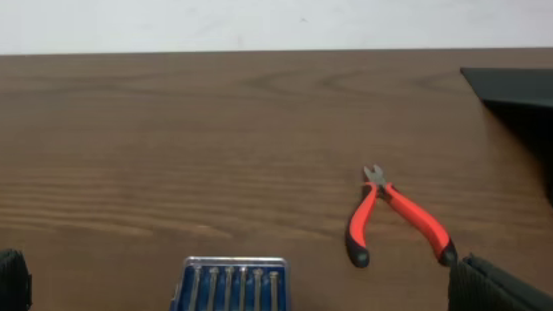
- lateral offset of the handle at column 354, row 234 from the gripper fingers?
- Right: 3.1 inches.
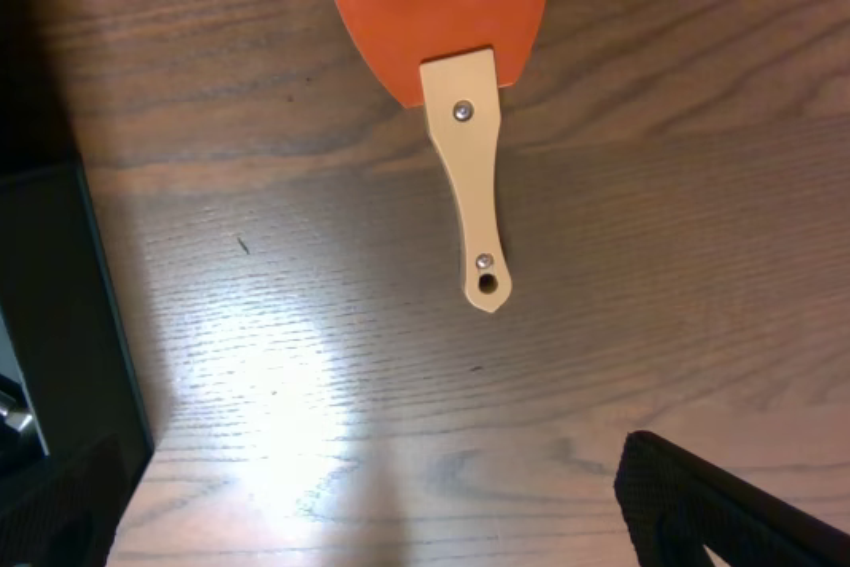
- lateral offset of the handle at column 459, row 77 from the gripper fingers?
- Right: 1.6 inches.
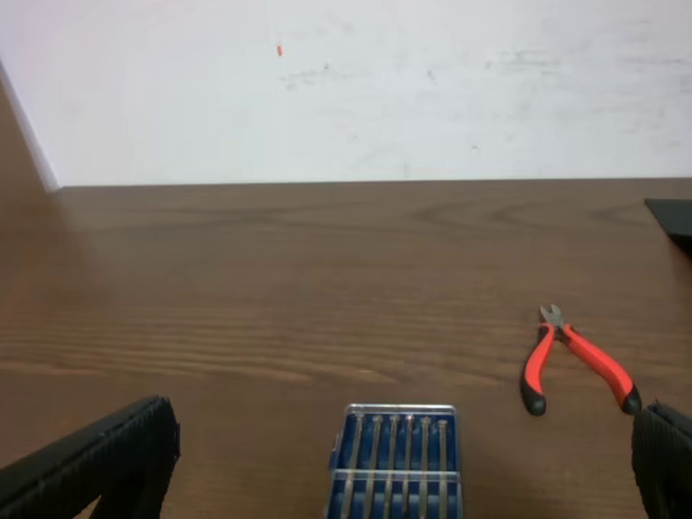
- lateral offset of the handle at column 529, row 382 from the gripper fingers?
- Right: 3.1 inches.
